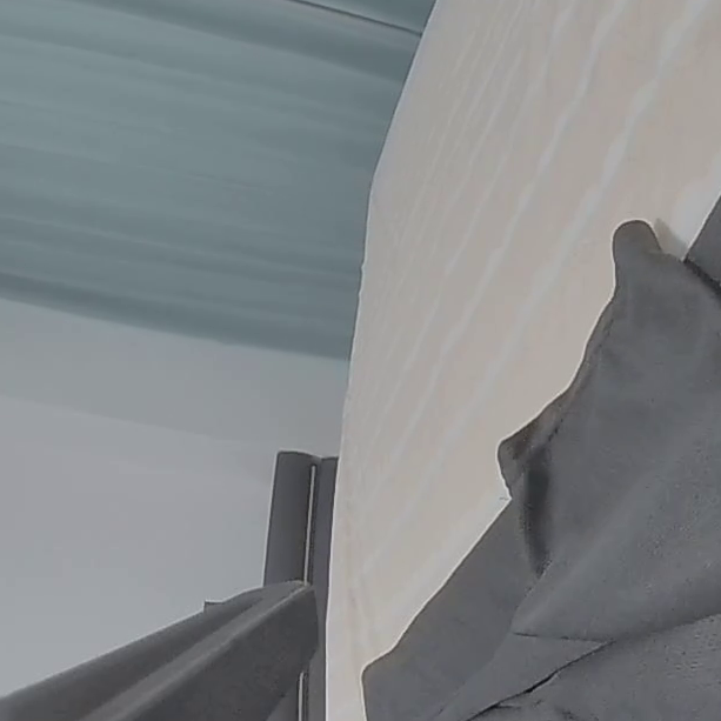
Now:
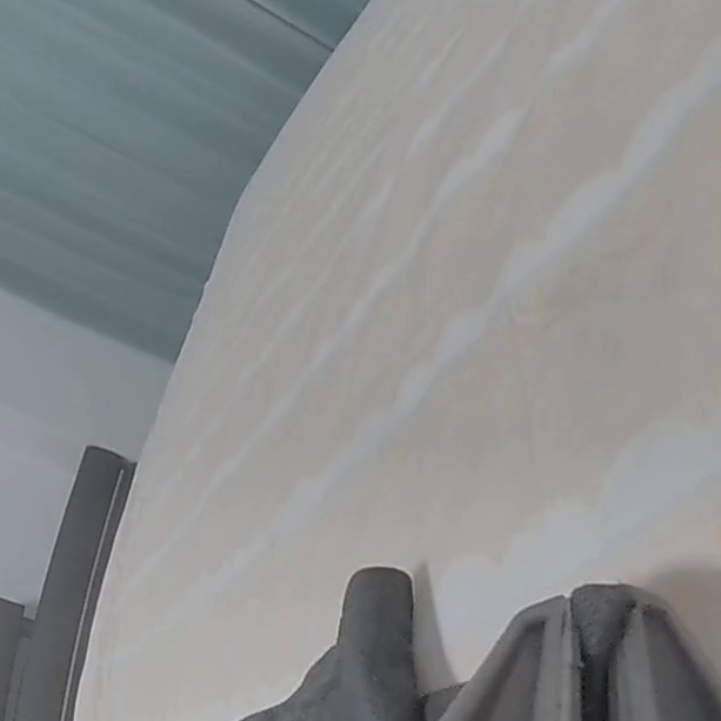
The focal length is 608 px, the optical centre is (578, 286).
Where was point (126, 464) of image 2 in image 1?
[318, 453]
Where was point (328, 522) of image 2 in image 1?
[573, 269]
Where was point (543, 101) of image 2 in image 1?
out of view
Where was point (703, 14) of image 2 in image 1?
out of view
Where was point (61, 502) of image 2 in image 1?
[266, 508]
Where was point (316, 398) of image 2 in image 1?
[534, 219]
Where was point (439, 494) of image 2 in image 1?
[657, 181]
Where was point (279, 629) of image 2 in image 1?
[548, 367]
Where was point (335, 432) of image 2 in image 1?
[560, 221]
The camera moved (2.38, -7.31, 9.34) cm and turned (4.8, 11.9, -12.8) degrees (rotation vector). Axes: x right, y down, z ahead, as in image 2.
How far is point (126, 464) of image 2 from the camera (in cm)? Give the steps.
Same point in image 1: (318, 453)
Lens distortion: too large to triangulate
Estimated depth ≈ 189.1 cm
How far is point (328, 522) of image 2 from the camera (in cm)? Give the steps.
Same point in image 1: (573, 269)
Lens distortion: too large to triangulate
Estimated depth ≈ 19.5 cm
